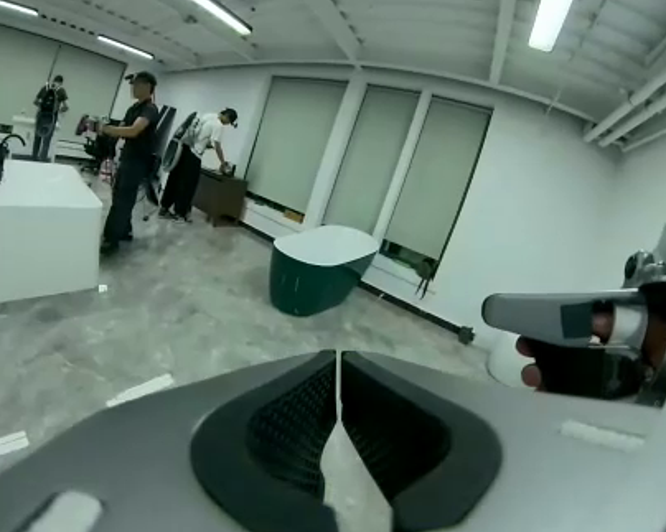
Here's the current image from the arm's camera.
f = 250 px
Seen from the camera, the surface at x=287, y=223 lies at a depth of eleven feet.
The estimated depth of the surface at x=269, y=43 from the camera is nine feet.
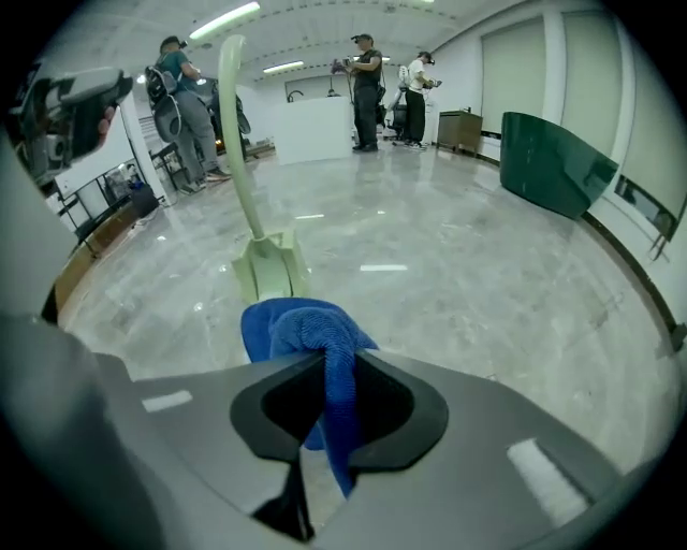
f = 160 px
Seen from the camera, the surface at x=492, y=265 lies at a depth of one foot.
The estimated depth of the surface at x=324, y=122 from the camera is four feet.
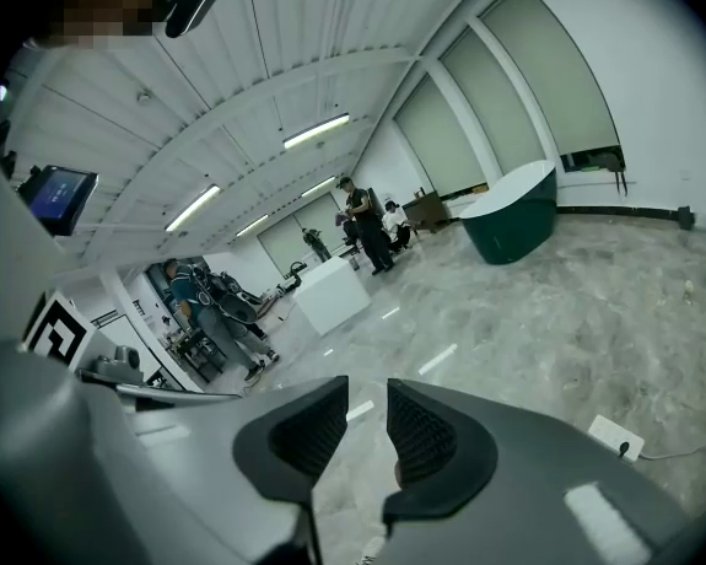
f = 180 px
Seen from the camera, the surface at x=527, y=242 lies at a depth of four feet.
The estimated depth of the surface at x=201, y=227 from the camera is twelve feet.
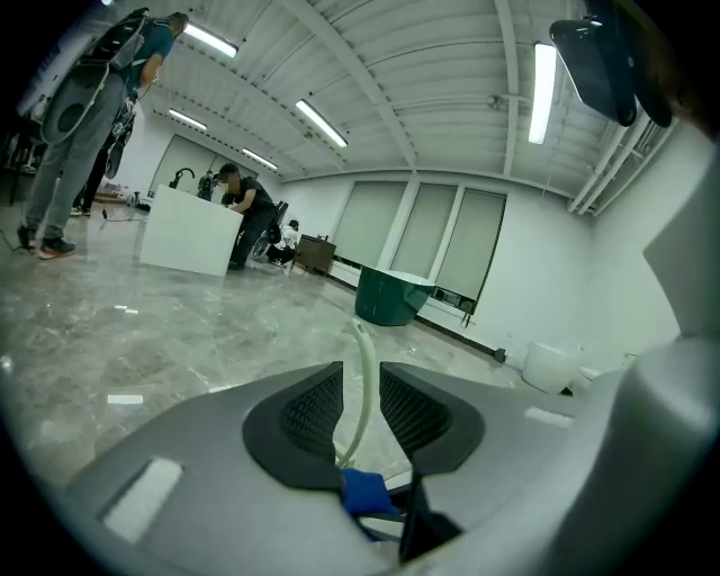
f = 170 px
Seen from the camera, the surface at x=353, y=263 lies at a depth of twelve feet.
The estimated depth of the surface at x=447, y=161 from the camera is eight feet.
